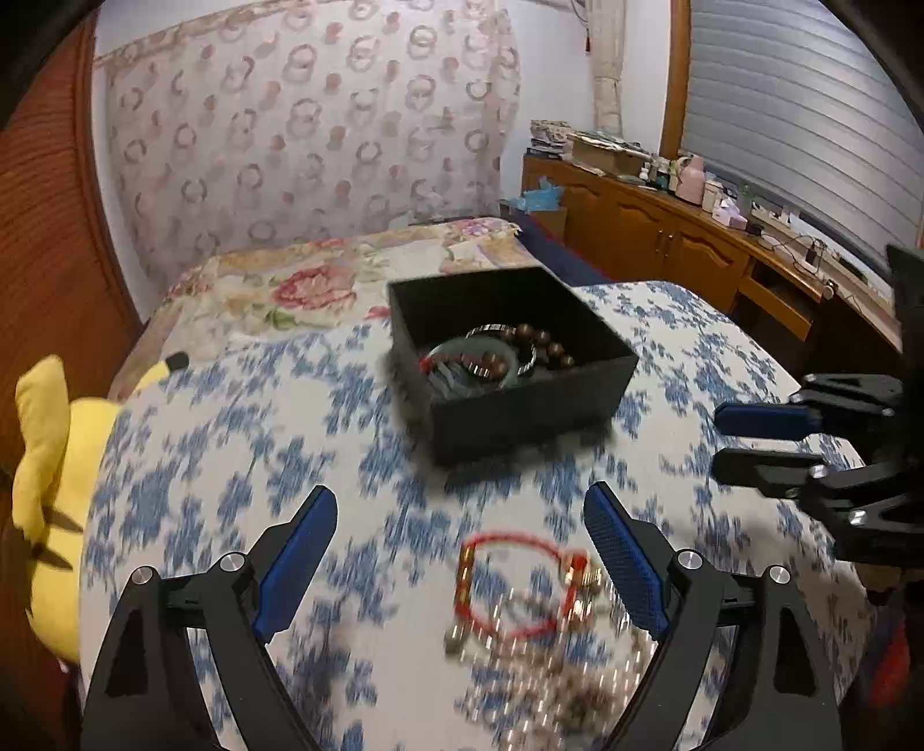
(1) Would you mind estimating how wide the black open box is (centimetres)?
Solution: 15.8
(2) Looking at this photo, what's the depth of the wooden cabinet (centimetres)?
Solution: 120.1
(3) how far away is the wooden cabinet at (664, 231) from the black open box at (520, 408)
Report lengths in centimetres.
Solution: 147.5
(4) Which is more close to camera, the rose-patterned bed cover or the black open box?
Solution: black open box
